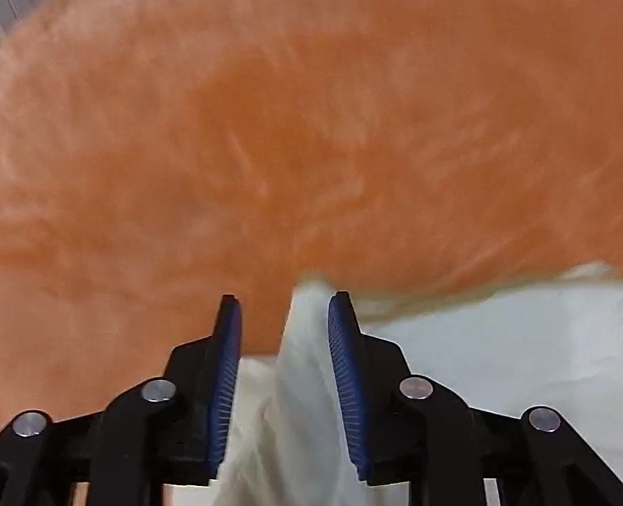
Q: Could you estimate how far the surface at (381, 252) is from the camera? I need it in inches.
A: 8.4
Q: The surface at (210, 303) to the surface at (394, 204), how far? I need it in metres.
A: 0.108
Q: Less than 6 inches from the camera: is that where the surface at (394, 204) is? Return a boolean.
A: False
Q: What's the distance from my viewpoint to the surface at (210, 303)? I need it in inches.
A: 7.8
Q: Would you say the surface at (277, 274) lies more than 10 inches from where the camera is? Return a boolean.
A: False
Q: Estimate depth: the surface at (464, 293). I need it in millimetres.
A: 201
